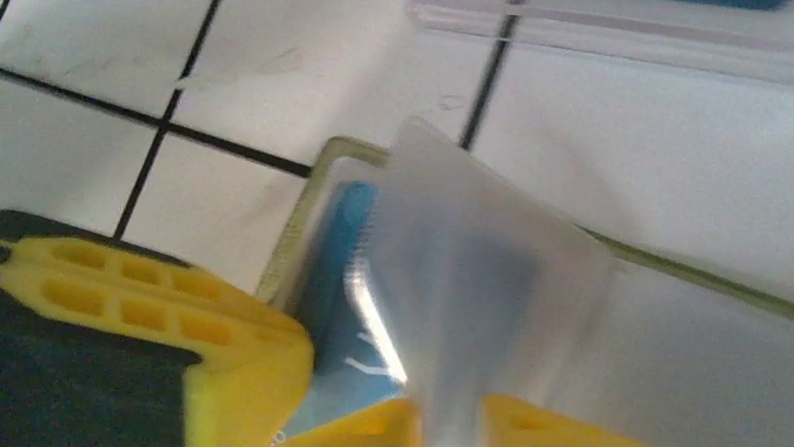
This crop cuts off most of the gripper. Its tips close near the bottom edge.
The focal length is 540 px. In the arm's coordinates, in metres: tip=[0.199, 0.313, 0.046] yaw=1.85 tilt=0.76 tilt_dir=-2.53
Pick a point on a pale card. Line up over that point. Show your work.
Pale card: at (478, 278)
Going straight down, the gripper lands at: (481, 414)
Gap right in the image: about 0.001 m
Gap up in the image: about 0.029 m
Image right, in the arm's axes = (cos(yaw), sin(yaw)) = (cos(1.85), sin(1.85)) = (-0.276, 0.961)
Image up, in the arm's axes = (-sin(yaw), cos(yaw)) = (-0.961, -0.276)
Move = gap right * image right + gap up * image up = 0.001 * (-0.276, 0.961) + 0.029 * (-0.961, -0.276) = (-0.028, -0.007) m
Goal = tip + move = (0.199, 0.313) + (-0.028, -0.007) = (0.171, 0.306) m
Length of the move = sqrt((-0.028)^2 + (-0.007)^2) = 0.029 m
Lined up already (within 0.02 m)? 0.029 >= 0.02, so no
